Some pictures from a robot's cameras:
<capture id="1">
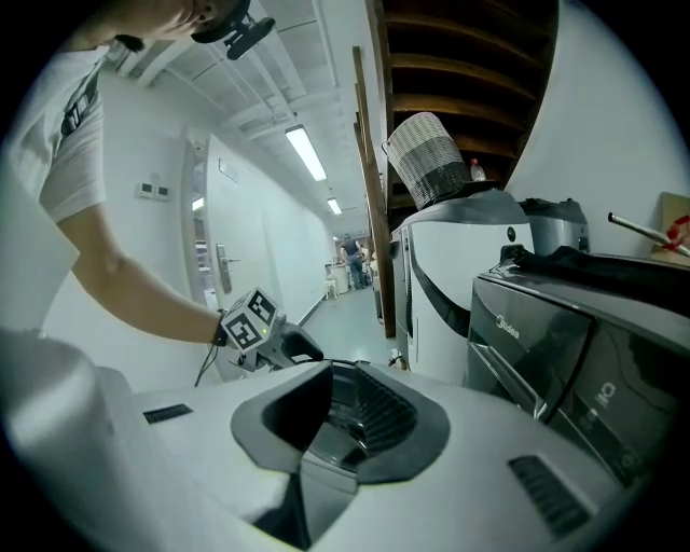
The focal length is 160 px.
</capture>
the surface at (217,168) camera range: 0.88 m
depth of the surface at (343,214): 4.16 m
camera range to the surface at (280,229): 2.09 m
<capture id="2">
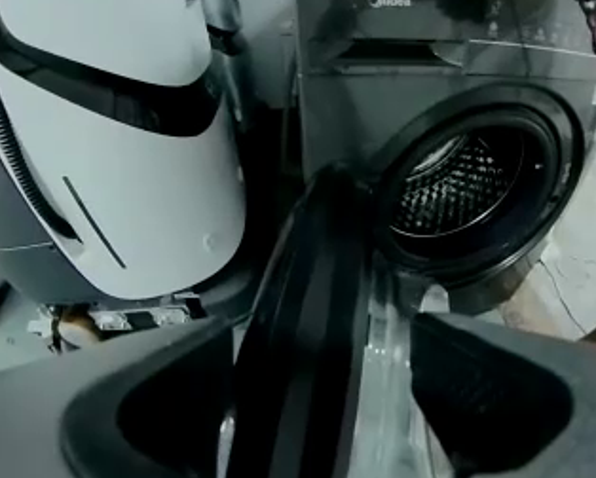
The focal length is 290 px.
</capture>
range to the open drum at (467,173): 0.61 m
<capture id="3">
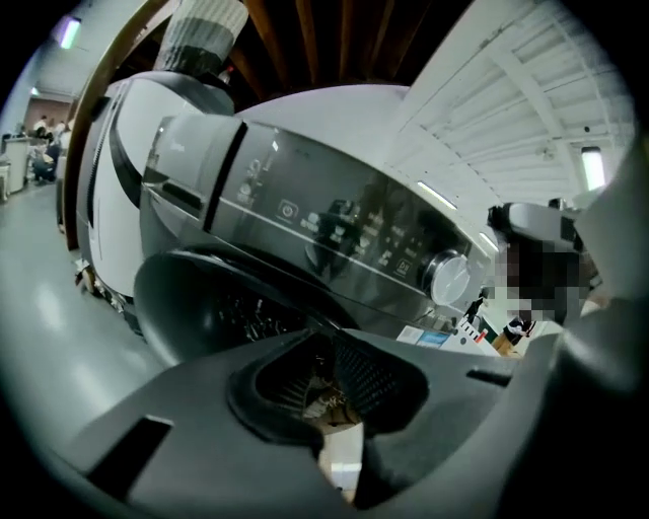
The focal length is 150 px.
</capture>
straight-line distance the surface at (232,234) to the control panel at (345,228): 0.12 m
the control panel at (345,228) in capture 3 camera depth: 0.15 m
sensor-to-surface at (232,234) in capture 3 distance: 0.16 m
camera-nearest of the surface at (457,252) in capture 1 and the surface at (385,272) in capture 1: the surface at (457,252) in capture 1
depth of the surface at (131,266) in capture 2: 0.60 m
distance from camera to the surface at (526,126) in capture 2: 0.34 m
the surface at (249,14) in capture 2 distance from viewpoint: 1.26 m
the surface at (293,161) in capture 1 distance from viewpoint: 2.17 m
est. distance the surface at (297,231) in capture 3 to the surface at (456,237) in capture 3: 0.19 m
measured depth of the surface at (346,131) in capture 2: 0.35 m
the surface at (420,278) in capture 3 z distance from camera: 0.16 m
